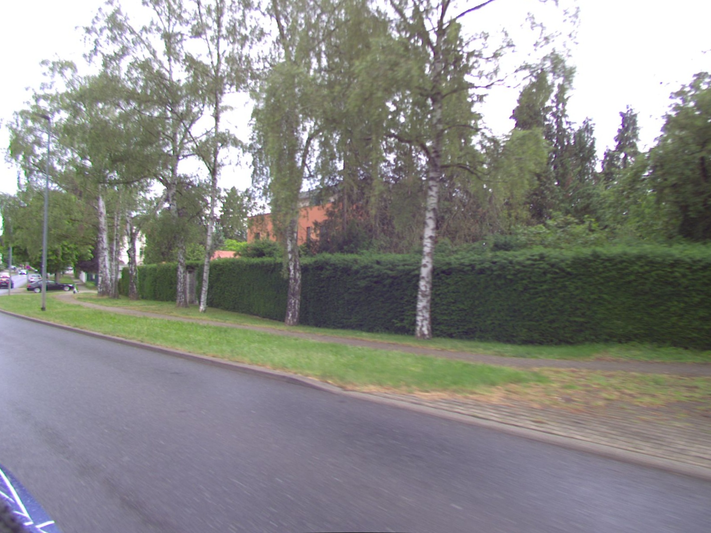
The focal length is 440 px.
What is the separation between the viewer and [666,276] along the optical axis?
34.2ft

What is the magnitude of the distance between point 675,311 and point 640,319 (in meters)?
0.75

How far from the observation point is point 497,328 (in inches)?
514

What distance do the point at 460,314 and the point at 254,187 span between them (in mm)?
8149

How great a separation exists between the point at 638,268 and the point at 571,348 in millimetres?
2483

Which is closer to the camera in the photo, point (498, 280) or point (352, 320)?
point (498, 280)

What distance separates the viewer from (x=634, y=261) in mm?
10856

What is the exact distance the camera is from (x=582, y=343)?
38.1ft

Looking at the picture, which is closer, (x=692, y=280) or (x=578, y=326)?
(x=692, y=280)

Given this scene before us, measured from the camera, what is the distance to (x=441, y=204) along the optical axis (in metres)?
11.8

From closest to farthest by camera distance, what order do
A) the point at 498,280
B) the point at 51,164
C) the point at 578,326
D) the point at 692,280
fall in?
the point at 692,280 < the point at 578,326 < the point at 498,280 < the point at 51,164

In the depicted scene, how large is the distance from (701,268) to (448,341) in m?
6.10

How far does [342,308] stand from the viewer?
675 inches

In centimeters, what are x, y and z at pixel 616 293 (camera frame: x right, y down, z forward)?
(657, 67, 1108)

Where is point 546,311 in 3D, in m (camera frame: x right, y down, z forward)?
(5.23, 1.19, 12.09)

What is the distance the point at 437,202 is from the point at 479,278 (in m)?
2.92

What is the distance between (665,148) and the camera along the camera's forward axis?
42.3 ft

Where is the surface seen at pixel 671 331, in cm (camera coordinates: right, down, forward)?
(747, 149, 1039)

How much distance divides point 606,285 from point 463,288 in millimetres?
3897

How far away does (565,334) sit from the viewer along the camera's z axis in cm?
1188

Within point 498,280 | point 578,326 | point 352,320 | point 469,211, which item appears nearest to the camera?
point 578,326

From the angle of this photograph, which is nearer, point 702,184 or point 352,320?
point 702,184

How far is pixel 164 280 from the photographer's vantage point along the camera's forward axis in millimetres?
30555
